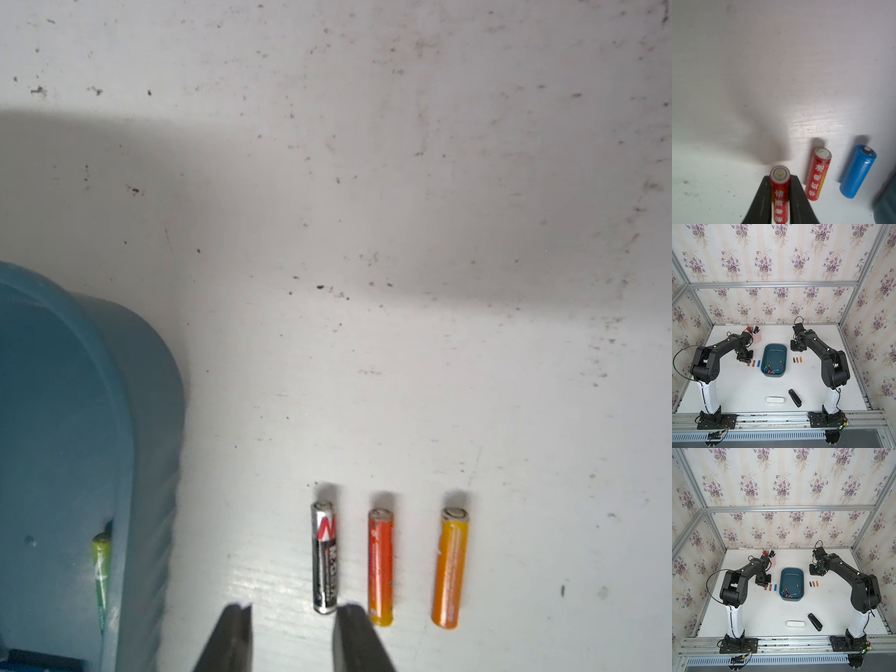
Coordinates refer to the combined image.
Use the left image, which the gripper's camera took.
**Question:** Which way is the orange battery at (451, 566) from the gripper, left or right?
(A) left
(B) right
**Answer:** B

**Question:** I want to know the distance between the gripper fingertips and the orange-red battery at (381, 566).
(A) 93 mm
(B) 43 mm
**Answer:** A

**Question:** What's the approach distance from the fingertips to the orange battery at (451, 566)?
(A) 38 mm
(B) 61 mm
**Answer:** B

**Question:** do i go right to grab the black battery at (323, 557)?
(A) Yes
(B) No
**Answer:** A

**Question:** Tell me whether the jaws would still fall short of the black battery at (323, 557) once pushed 50 mm along their axis.
(A) No
(B) Yes
**Answer:** B

